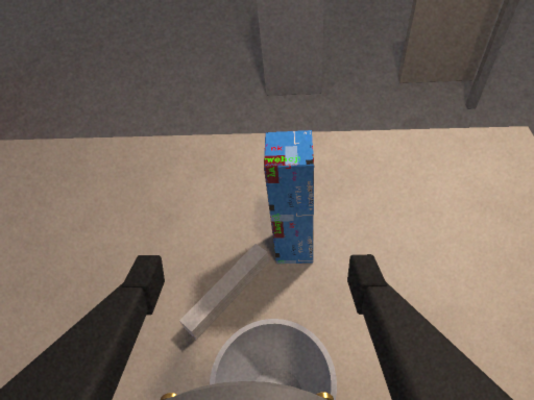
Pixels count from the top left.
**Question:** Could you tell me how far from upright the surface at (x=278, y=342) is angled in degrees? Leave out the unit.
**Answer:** 26

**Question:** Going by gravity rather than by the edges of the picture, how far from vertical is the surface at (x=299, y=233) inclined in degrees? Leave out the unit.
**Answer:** 0

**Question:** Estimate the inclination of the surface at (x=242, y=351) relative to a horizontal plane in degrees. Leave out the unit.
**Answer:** 69

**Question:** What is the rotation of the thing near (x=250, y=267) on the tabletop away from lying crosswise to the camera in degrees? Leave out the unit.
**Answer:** 49

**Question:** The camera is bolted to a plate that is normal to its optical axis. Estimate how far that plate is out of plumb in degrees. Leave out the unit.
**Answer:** 50

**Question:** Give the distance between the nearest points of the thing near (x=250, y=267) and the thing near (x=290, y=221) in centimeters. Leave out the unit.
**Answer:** 0.8

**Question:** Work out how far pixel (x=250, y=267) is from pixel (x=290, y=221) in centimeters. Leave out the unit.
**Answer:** 7.5

